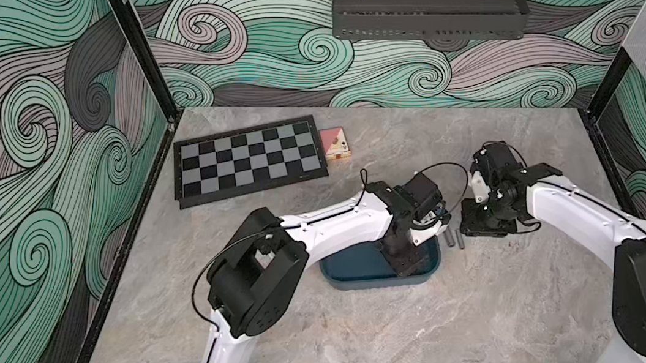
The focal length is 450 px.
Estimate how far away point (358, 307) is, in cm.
88.9
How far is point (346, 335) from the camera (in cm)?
85.3
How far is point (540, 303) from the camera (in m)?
0.890
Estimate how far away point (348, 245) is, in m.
0.615
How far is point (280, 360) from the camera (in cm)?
82.3
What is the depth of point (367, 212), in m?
0.629
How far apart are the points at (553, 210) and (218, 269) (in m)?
0.449
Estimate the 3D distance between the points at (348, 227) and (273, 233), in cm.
10.1
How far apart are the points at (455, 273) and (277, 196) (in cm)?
44.2
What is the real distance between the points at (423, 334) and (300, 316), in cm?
24.1
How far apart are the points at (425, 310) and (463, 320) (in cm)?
7.6
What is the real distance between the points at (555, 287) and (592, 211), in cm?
41.9
